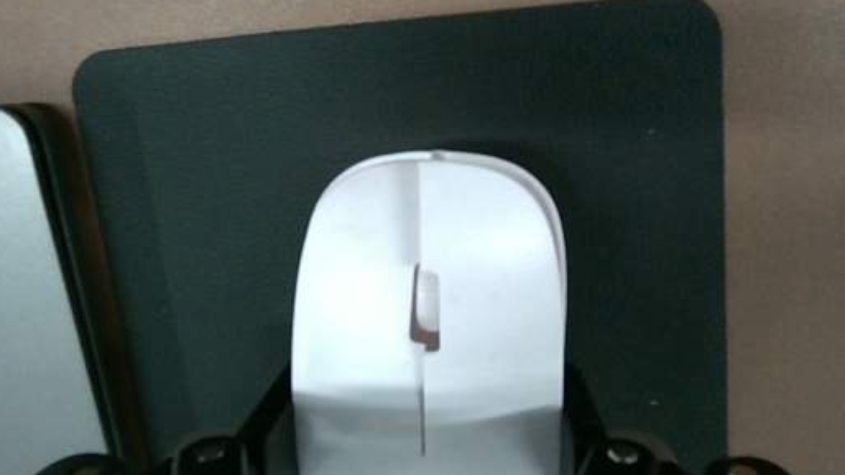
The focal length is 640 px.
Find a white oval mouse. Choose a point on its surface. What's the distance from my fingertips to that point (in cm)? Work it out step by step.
Where the fingertips would meet: pixel (432, 415), depth ≈ 16.4 cm
White oval mouse: pixel (428, 324), depth ≈ 13.1 cm
Ahead = object depth - fingertip depth = 13.1 - 16.4 = -3.3 cm
Right of the fingertips ≈ 0.1 cm
Down from the fingertips ≈ -3.1 cm
Distance = sqrt(ahead^2 + right^2 + down^2) = sqrt((-3.3)^2 + 0.1^2 + (-3.1)^2) = 4.5 cm
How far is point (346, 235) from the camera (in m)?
0.132
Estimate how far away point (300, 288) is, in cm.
13.3
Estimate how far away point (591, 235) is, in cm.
16.5
